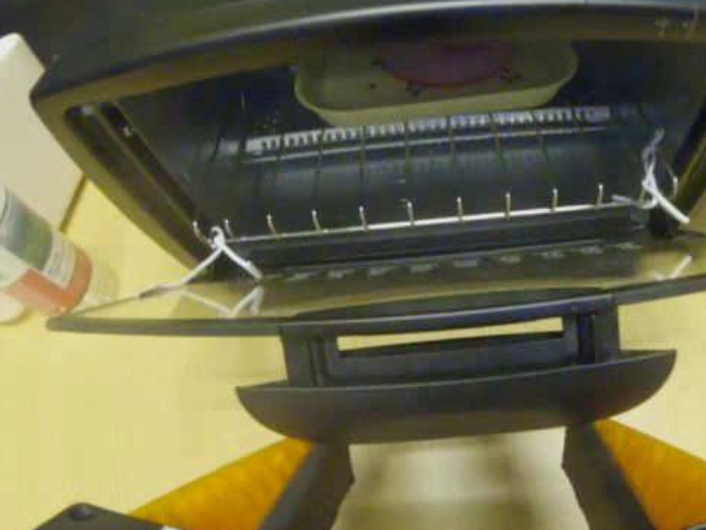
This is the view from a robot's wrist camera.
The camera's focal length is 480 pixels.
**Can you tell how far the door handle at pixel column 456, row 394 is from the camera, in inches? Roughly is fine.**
Around 4 in

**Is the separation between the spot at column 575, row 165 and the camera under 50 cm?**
Yep

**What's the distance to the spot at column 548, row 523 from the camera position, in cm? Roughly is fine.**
Around 18 cm

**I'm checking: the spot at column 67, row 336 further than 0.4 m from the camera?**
Nope

